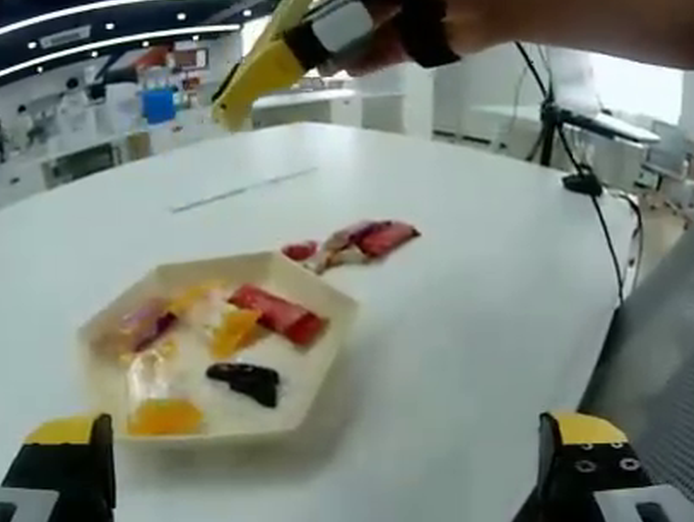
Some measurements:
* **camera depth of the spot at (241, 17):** 505.4 centimetres
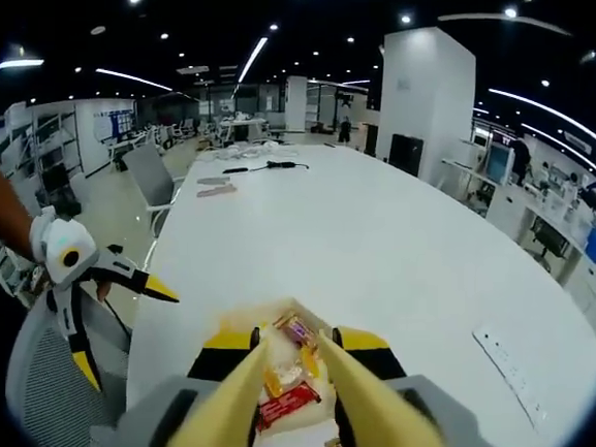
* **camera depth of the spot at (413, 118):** 232.3 centimetres
